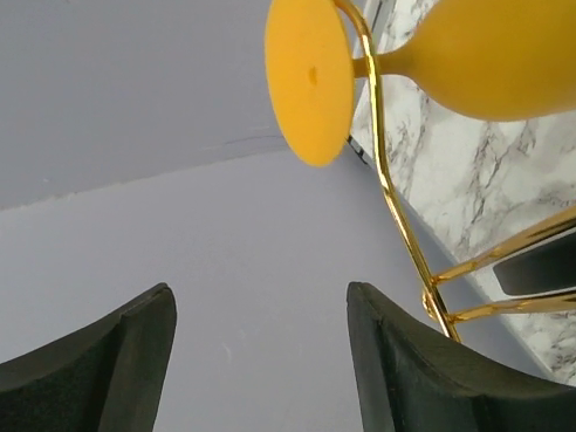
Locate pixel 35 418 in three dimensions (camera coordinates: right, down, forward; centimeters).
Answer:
(-3.6, 2.9, 6.4)

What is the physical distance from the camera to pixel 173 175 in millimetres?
567

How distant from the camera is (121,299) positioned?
437 millimetres

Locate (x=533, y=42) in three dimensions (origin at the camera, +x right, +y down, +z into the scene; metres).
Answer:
(0.105, -0.074, 0.198)

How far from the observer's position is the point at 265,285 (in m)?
0.476

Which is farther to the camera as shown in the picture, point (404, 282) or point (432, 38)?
point (404, 282)

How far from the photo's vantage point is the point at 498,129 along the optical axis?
41.2 cm

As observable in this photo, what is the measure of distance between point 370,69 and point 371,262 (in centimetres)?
38.2

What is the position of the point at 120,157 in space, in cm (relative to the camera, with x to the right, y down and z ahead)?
(-19.0, -6.6, 51.9)

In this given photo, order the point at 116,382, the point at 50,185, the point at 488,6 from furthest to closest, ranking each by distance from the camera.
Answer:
the point at 50,185, the point at 488,6, the point at 116,382

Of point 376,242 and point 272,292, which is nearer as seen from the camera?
point 272,292

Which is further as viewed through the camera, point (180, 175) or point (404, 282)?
point (180, 175)

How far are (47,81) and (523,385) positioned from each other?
464 millimetres

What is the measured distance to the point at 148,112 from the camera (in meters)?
0.500

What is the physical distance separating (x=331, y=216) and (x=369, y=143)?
102 mm

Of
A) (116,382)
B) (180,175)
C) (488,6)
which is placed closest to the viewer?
(116,382)

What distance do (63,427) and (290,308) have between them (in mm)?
397

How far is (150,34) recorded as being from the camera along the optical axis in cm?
44.2

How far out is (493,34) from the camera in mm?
199

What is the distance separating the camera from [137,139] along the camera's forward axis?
51.5 cm

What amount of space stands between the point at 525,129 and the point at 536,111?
0.609ft

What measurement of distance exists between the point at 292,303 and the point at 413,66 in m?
0.307

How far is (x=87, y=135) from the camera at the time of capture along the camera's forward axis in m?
0.481
